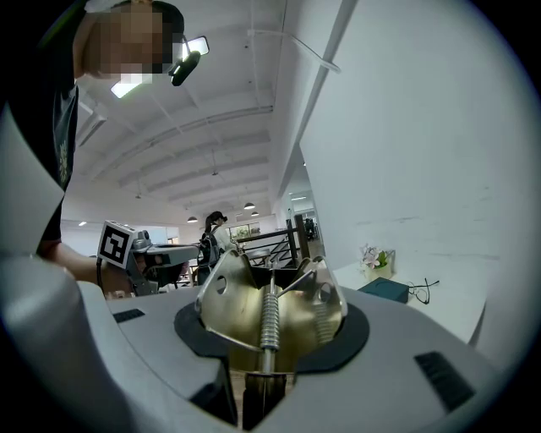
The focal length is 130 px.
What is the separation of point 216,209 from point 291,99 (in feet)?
18.997

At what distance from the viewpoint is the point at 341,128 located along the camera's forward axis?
2.366ft

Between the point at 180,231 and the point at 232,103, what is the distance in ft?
21.700

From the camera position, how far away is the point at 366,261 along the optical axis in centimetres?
50.8

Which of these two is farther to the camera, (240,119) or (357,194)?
(240,119)

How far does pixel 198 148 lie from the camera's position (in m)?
3.206

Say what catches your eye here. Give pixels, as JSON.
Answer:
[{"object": "coil spring", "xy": [267, 314]}]

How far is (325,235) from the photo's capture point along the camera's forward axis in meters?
1.345

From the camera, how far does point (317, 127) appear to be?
3.362 feet

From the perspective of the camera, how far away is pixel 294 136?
150.5 cm

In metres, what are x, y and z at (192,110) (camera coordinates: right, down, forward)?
(-1.509, -1.986, 1.766)

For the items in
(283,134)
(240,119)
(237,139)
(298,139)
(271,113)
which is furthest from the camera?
(237,139)

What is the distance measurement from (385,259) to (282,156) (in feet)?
7.976

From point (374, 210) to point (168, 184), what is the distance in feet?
21.313

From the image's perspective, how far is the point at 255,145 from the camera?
12.259ft

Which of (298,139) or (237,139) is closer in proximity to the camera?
(298,139)

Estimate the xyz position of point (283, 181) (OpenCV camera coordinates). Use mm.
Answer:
(303, -836, 3120)

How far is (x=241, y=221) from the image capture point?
618.1 cm
